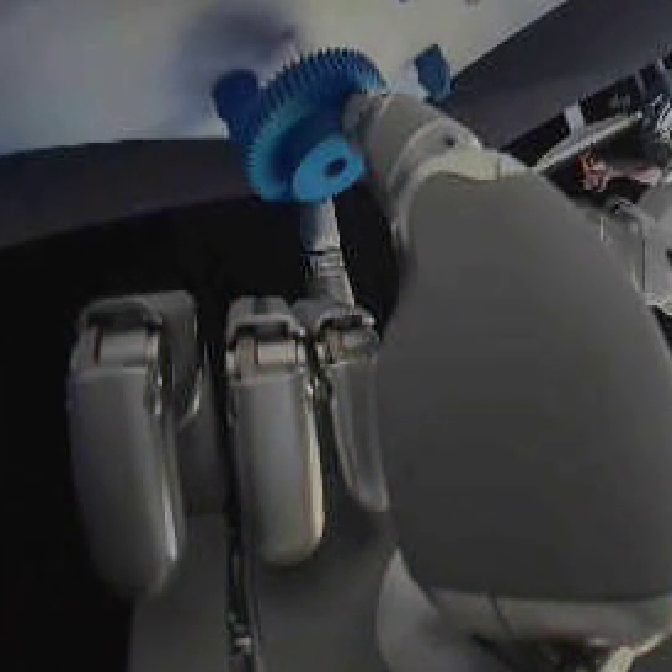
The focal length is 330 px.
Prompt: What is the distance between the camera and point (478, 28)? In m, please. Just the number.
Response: 0.157

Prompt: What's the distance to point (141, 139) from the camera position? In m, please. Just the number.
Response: 0.149

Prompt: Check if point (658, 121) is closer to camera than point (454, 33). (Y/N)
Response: N

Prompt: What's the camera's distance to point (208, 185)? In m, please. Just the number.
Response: 0.237

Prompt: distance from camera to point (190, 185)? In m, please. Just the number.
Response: 0.224

